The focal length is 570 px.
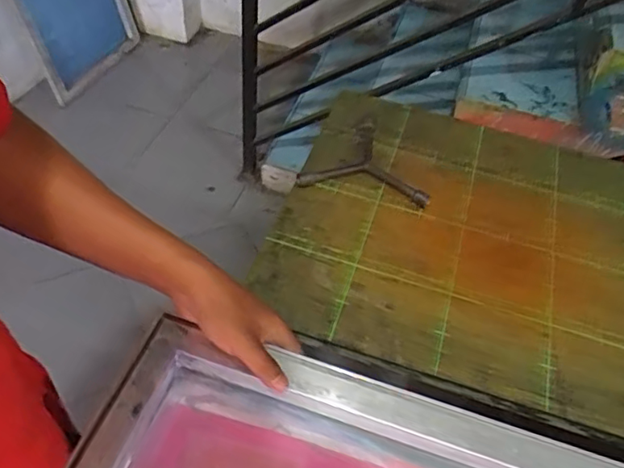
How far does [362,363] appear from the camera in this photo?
53.5 cm

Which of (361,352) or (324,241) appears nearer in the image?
(361,352)

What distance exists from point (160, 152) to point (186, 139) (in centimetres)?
10.6

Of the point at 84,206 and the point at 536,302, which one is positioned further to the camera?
the point at 536,302

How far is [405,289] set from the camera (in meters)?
0.587

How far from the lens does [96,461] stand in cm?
43.0

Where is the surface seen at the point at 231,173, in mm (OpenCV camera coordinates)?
(-270, -205, 1909)

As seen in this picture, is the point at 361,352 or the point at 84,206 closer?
the point at 84,206

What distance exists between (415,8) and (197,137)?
890mm

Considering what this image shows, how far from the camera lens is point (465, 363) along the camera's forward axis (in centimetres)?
53.4

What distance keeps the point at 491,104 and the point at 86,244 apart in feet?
3.987

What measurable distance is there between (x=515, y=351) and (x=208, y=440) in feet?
0.981

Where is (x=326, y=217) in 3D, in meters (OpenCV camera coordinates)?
(0.017, -0.019, 0.646)

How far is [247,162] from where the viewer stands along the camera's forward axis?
6.140ft

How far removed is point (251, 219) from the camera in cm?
187.9

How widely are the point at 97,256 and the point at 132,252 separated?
0.097 feet

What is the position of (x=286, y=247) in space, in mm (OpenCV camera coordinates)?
(-27, 14, 607)

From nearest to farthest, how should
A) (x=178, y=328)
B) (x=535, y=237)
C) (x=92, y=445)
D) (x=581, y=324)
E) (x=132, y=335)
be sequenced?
(x=92, y=445), (x=178, y=328), (x=581, y=324), (x=535, y=237), (x=132, y=335)

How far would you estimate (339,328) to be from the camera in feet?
1.783

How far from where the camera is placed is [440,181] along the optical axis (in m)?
0.706

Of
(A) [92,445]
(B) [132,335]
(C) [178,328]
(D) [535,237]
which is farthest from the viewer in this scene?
(B) [132,335]

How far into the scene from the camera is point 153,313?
157.8 cm

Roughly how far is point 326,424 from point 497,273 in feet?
0.836
